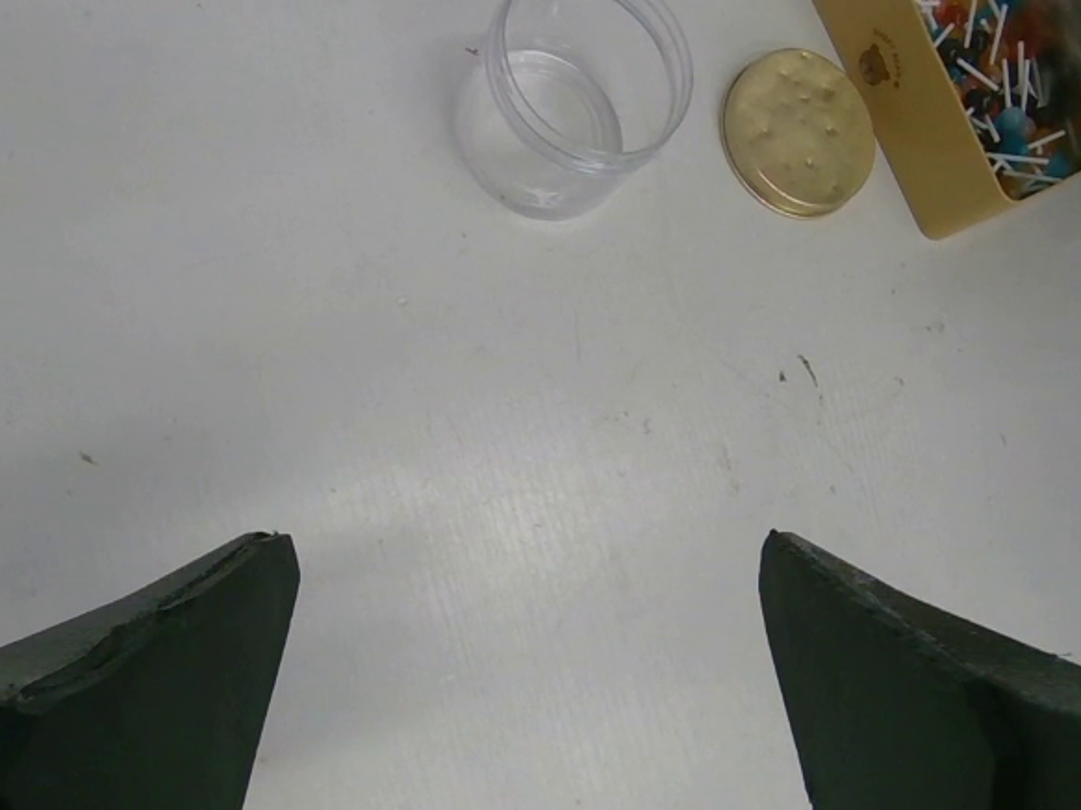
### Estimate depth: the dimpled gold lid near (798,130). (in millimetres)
Around 390 mm

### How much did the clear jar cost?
The photo can't show what the clear jar cost.

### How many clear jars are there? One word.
One

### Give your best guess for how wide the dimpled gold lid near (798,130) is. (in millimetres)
Around 82 mm

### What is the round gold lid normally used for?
Closing a jar

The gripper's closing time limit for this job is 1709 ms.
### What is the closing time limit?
1709 ms

